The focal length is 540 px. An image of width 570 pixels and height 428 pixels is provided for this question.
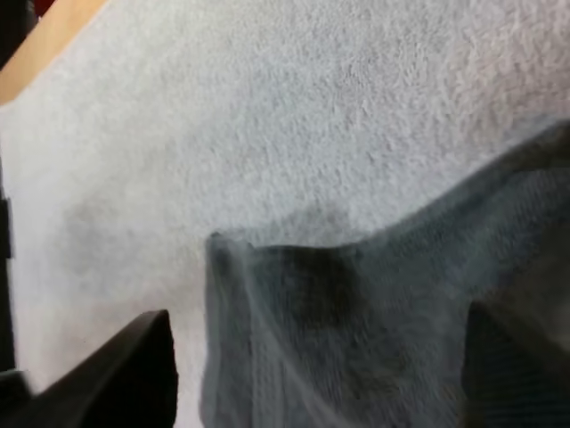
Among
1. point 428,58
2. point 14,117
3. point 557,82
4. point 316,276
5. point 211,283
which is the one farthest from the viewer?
point 14,117

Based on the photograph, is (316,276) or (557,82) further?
(316,276)

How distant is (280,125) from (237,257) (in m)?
0.083

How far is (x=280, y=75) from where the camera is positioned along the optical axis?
302mm

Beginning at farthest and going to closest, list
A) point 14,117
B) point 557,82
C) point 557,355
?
1. point 14,117
2. point 557,82
3. point 557,355

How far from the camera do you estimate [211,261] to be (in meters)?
0.351

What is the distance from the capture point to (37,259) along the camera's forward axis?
56.4cm

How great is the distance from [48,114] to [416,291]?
0.434 m

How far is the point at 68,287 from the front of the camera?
512 mm

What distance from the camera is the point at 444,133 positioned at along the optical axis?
23.2cm

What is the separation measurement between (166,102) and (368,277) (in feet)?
0.683

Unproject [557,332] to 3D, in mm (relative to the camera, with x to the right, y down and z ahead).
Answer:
(98, 40, 202)

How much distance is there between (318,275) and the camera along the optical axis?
28.2 cm

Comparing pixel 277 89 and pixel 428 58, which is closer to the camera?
pixel 428 58

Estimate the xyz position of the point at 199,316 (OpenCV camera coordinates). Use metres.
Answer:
(-0.061, 0.063, 0.363)

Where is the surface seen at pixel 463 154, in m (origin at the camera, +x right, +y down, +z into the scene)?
(0.071, -0.028, 0.226)

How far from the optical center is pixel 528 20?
0.205 m

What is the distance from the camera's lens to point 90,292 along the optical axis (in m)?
0.478

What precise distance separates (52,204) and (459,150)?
42.9 centimetres

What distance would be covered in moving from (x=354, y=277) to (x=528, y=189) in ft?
0.303

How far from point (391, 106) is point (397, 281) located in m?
0.081

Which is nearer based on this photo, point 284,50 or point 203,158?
point 284,50

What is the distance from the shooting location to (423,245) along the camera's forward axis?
240 millimetres
